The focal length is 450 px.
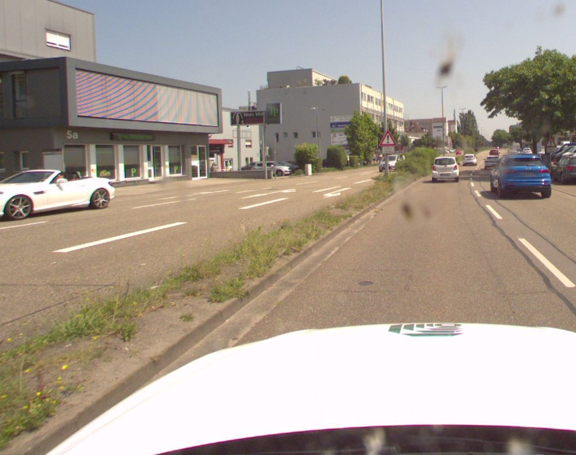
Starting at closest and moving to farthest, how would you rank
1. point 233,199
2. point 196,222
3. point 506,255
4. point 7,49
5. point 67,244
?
1. point 506,255
2. point 67,244
3. point 196,222
4. point 233,199
5. point 7,49

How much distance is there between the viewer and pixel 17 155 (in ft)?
99.1

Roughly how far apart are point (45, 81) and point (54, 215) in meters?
17.1

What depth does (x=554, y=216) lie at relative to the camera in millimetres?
9778

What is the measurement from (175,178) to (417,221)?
29.4m

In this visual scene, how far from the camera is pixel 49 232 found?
11114 millimetres

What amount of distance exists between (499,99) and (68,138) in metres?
28.5

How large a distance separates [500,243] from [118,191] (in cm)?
1303

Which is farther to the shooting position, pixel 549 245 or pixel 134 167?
pixel 134 167

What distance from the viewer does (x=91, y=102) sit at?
95.6ft

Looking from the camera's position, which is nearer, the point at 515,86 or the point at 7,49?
the point at 515,86

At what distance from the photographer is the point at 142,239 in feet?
31.0

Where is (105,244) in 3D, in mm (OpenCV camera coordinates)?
(-2978, 216, 9226)

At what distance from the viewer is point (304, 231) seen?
24.2 feet

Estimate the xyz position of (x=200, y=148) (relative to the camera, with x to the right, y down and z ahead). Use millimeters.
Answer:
(-6756, -6639, 40286)

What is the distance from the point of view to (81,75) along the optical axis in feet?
92.9

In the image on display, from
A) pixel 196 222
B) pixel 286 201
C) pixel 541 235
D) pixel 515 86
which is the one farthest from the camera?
pixel 515 86

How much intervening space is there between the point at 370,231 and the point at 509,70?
2740cm

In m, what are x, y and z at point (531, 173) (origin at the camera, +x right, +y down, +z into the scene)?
(8.03, -1.61, 13.30)

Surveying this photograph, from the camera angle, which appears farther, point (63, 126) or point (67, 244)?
point (63, 126)

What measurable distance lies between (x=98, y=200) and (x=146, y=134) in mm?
19572

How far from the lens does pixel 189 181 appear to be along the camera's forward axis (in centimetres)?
3759

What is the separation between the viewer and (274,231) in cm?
813
